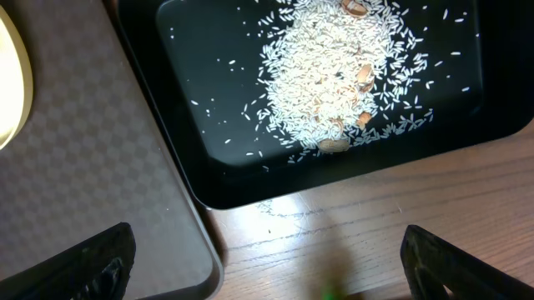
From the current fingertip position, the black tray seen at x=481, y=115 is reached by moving 19.0 cm to the right, 0.0 cm up and 15.6 cm forward.
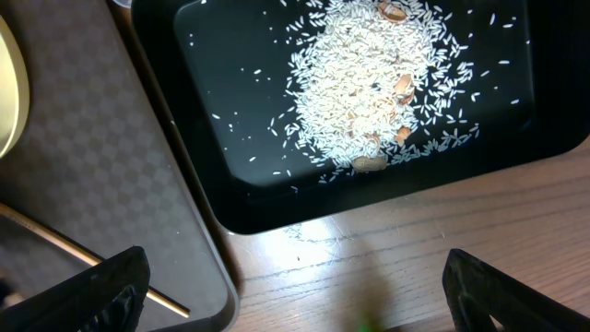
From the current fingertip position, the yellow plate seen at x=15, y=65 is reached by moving 21.3 cm to the left, 4.6 cm up and 16.5 cm forward.
